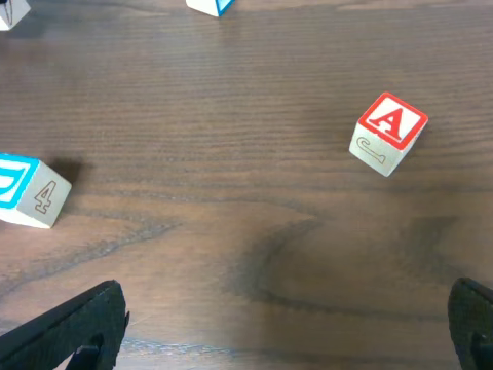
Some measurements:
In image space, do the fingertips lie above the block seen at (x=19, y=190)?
no
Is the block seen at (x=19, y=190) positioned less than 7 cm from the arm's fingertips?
no
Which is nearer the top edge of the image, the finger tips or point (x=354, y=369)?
the finger tips
